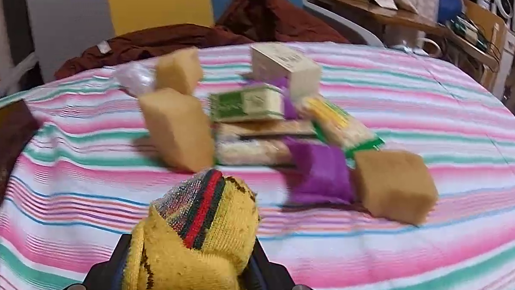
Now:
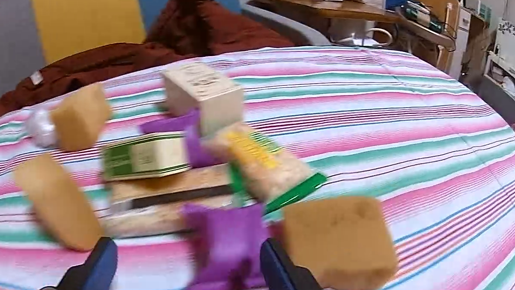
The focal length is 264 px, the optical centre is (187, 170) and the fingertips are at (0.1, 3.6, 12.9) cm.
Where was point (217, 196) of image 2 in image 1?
[307, 139]
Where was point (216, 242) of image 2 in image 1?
[315, 162]
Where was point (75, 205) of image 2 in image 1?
[199, 128]
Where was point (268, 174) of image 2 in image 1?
[342, 130]
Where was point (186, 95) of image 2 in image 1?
[276, 66]
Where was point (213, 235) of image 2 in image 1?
[312, 157]
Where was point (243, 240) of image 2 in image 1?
[333, 167]
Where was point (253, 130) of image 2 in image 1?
[327, 101]
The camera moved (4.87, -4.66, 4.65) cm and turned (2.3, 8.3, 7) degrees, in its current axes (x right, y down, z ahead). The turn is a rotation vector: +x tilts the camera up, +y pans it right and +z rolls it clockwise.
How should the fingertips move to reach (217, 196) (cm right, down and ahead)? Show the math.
Same point in image 1: (307, 139)
Lens distortion: too large to triangulate
Depth by eye ≈ 18.0 cm
Right of the camera = (x - centre x) · depth / focal length = (217 - 187) · 18.0 / 264 = 2.0 cm
Down from the camera = (y - centre y) · depth / focal length = (196 - 170) · 18.0 / 264 = 1.8 cm
Offset = (right, down, depth) - fingertips = (2.0, 1.8, 18.0) - (0.1, 3.6, 12.9) = (1.9, -1.8, 5.1) cm
Is that point where the fingertips would close? no
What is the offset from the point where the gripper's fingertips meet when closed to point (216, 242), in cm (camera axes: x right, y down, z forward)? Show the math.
Same point in image 1: (315, 162)
Lens distortion: significant, but it mostly cancels in the depth
Corrected for the turn = (315, 162) rotated by (-2.3, -8.3, -7) degrees = (269, 160)
Shift in y = 160 - 242 = -82 px
Pixels from centre = 160 - 170 = -10 px
Depth = (focal length · move down - pixels from centre · move ahead) / shift = (264 · (-4.66) - (-10) · 4.65) / (-82) = (-1230.24 - (-46.5)) / (-82) = -1183.74 / (-82) = 14.4 cm
Right of the camera = (x - centre x) · depth / focal length = (216 - 187) · 14.4 / 264 = 1.6 cm
Down from the camera = (y - centre y) · depth / focal length = (242 - 170) · 14.4 / 264 = 3.9 cm
Offset = (right, down, depth) - fingertips = (1.6, 3.9, 14.4) - (0.1, 3.6, 12.9) = (1.5, 0.3, 1.5) cm
Is that point where the fingertips would close? maybe
